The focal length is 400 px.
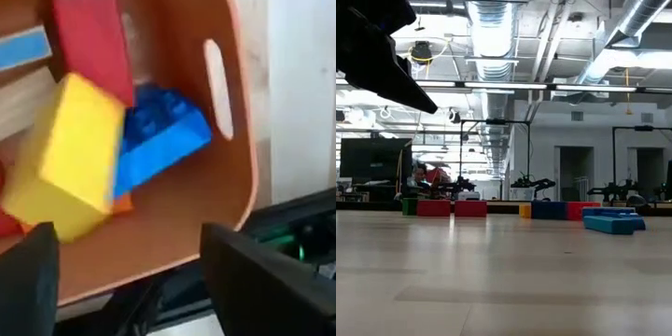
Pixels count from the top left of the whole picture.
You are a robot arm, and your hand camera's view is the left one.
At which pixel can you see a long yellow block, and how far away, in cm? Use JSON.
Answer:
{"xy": [67, 160], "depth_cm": 15.8}

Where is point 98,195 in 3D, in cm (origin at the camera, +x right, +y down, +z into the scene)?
(-2.9, 1.1, 16.1)

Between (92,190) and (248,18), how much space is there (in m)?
0.14

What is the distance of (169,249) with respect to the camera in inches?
8.19

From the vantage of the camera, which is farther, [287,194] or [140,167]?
[287,194]

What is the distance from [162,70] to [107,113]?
0.181 feet

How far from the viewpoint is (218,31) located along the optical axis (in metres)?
0.16

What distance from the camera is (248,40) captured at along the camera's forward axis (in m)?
0.24

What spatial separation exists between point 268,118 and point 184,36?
0.328ft

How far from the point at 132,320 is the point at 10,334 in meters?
0.20

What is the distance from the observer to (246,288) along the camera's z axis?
0.09 meters

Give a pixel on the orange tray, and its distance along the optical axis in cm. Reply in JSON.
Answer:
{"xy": [184, 5], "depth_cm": 17.9}

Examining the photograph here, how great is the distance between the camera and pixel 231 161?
20.3cm

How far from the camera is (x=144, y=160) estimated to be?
19.7 centimetres

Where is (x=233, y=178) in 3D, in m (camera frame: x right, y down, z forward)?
(0.031, 0.005, 0.204)

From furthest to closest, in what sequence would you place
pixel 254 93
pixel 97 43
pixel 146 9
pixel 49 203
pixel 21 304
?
pixel 254 93
pixel 146 9
pixel 97 43
pixel 49 203
pixel 21 304

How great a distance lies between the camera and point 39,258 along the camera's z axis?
8.4cm

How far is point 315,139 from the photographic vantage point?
0.29 meters

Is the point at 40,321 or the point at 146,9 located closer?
the point at 40,321
